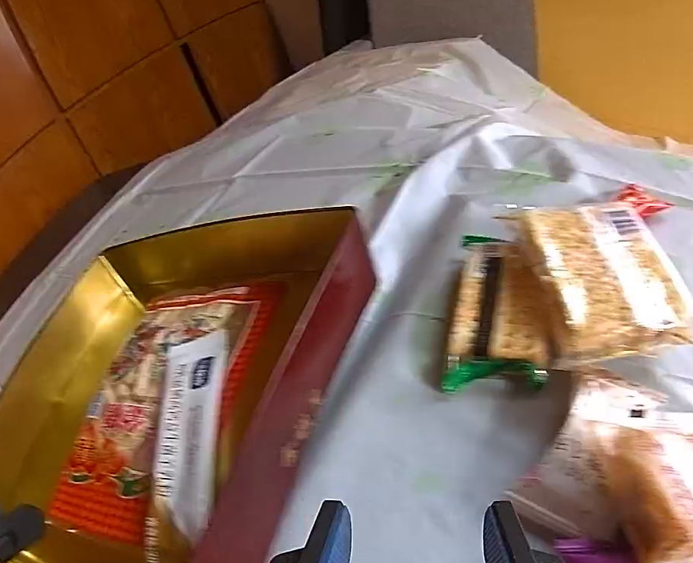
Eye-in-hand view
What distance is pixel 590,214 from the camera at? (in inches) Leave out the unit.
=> 9.5
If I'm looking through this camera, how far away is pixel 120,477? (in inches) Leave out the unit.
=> 9.7
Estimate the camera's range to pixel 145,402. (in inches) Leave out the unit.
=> 10.9
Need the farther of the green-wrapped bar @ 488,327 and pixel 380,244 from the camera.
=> pixel 380,244
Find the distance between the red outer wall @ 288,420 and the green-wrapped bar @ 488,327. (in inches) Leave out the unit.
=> 4.2
